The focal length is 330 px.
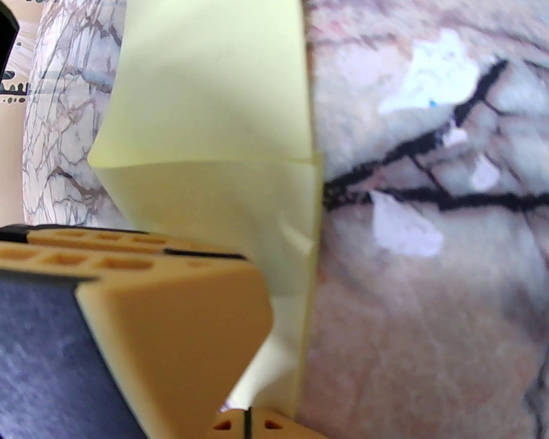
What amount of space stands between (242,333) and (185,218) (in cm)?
4.4

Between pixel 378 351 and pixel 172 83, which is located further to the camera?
pixel 172 83

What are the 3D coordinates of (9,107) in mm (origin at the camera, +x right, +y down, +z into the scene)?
(-450, -202, 400)

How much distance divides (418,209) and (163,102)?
3.29 inches

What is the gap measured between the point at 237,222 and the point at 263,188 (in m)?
0.01

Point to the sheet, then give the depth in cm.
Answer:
(211,75), 8.5 cm

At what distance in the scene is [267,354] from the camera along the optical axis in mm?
85

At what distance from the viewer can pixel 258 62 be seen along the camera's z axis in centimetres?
7.4

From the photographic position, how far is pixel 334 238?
0.07 meters

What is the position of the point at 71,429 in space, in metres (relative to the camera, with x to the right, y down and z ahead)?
(-0.032, 0.033, 0.036)

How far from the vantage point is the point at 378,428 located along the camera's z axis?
64mm

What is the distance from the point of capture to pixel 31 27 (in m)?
0.39

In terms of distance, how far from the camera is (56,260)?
5.2 centimetres

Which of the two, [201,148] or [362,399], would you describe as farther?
[201,148]

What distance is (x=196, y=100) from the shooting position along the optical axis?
0.09 metres

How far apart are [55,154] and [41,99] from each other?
12.1 cm

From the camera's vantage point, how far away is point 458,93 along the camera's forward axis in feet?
0.16
